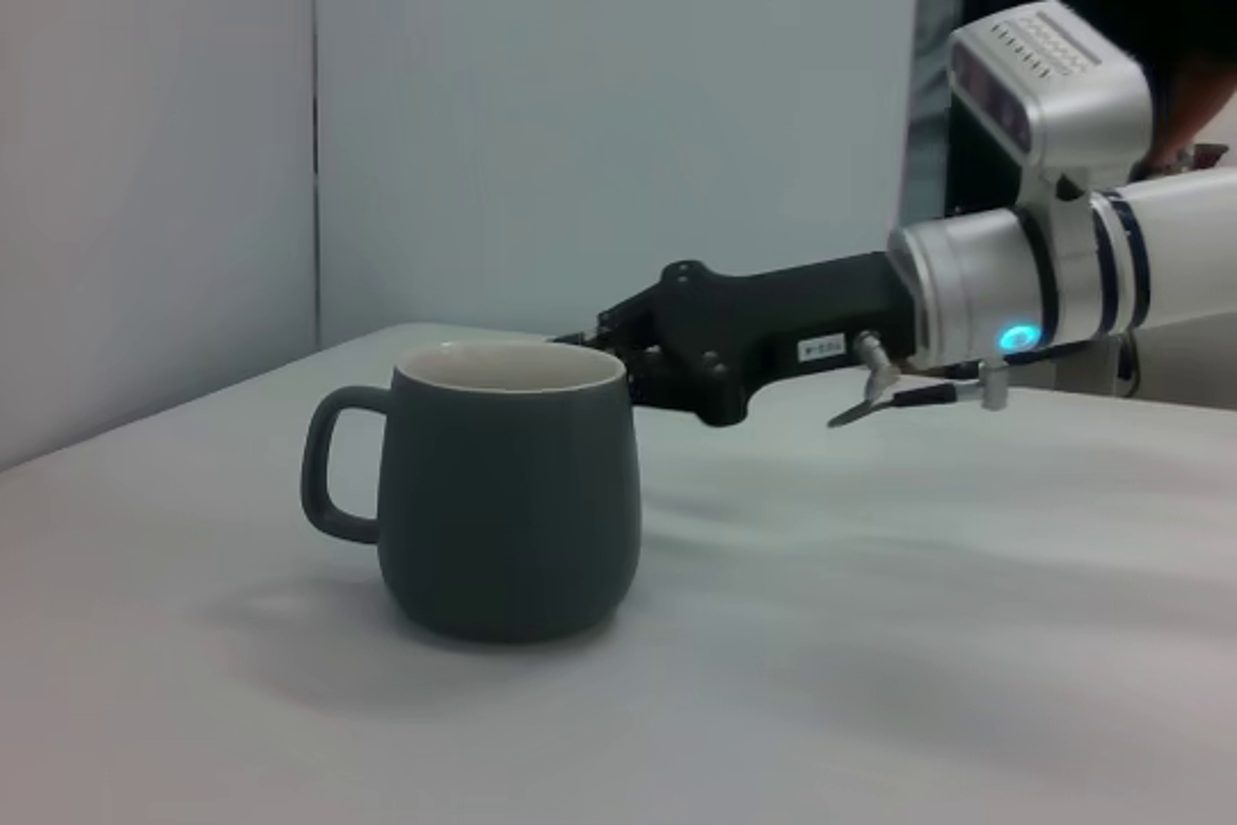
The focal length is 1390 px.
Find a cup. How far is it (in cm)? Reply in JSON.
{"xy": [508, 526], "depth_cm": 45.4}
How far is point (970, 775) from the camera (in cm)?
38.7
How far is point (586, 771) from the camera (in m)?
0.39
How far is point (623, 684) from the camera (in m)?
0.44
